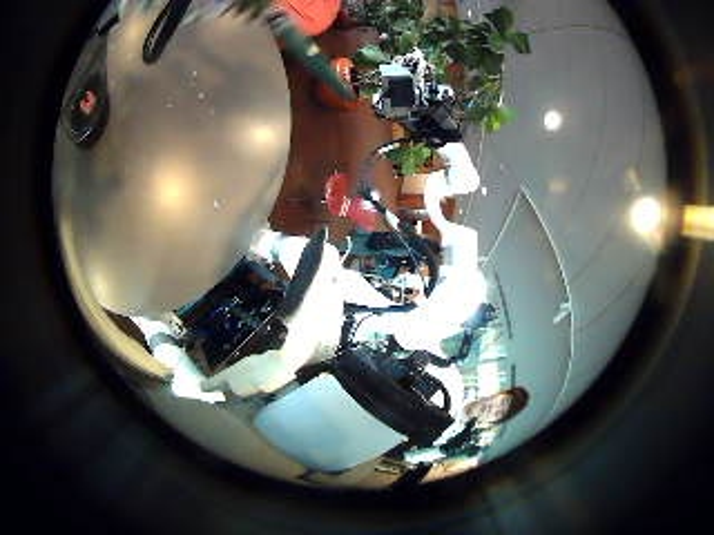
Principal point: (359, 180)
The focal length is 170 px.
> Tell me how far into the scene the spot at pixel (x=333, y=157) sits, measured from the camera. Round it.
2.45 meters
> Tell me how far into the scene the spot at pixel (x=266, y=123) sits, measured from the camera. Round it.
0.48 meters
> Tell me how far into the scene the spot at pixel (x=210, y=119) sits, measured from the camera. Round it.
0.31 meters
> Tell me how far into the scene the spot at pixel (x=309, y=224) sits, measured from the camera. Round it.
1.93 meters
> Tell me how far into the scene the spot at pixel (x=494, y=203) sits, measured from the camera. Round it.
3.12 meters
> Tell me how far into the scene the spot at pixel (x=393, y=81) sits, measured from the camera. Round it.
0.20 meters
